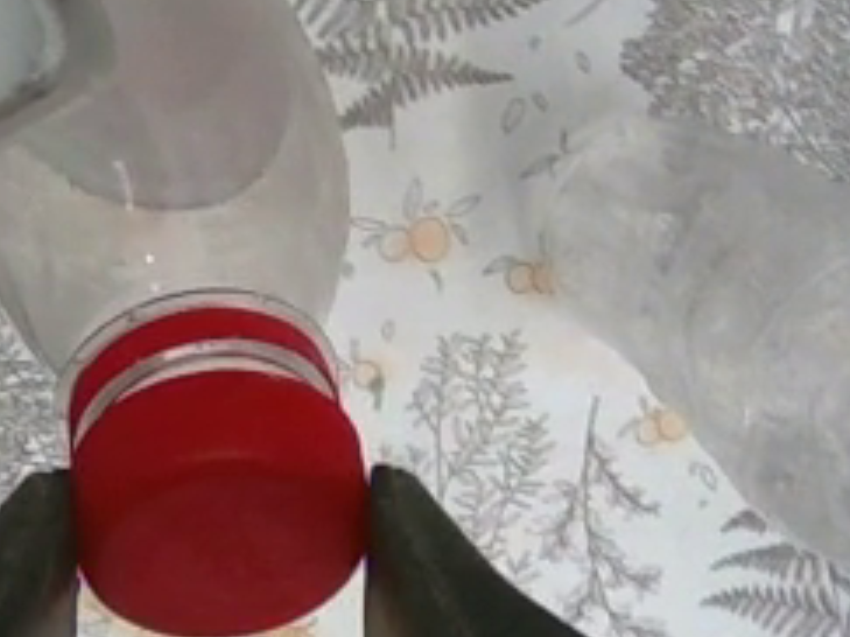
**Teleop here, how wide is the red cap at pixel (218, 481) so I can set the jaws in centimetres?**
3.0

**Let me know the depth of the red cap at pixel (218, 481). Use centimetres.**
14.0

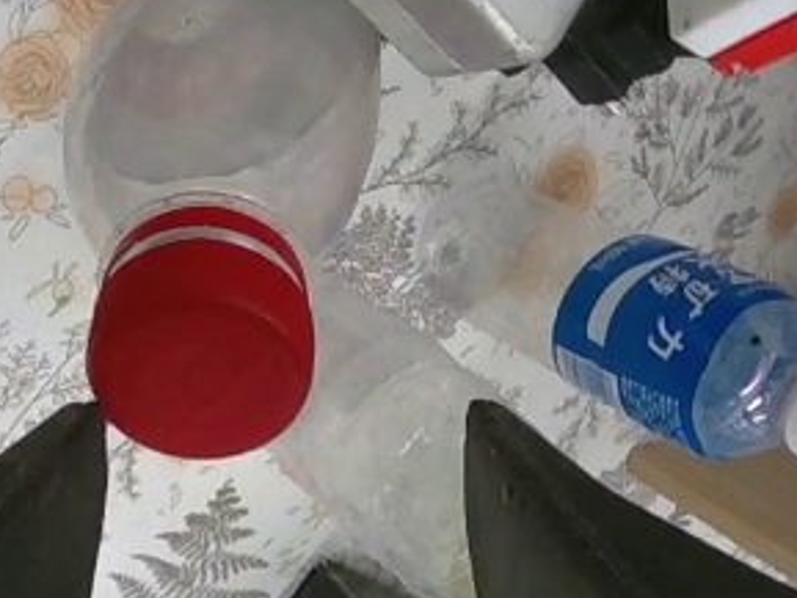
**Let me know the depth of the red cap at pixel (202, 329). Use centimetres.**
14.7

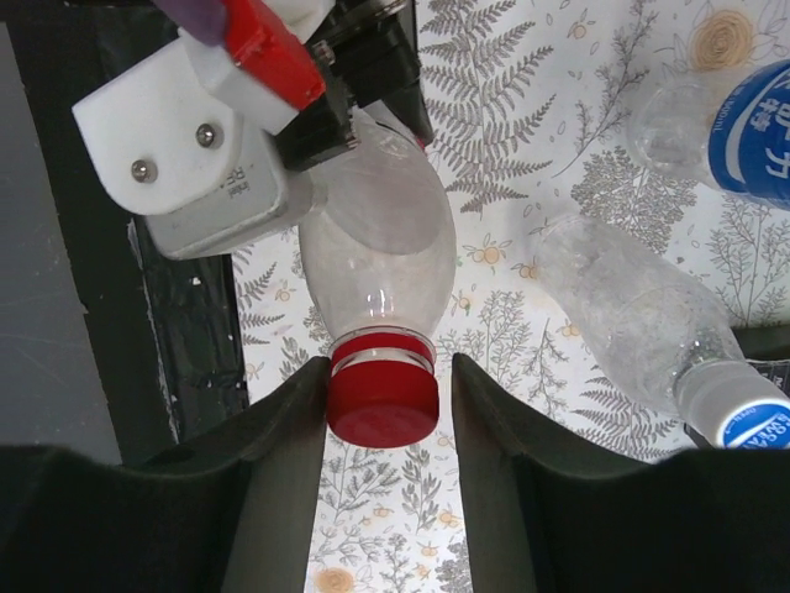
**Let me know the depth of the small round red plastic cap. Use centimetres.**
12.5

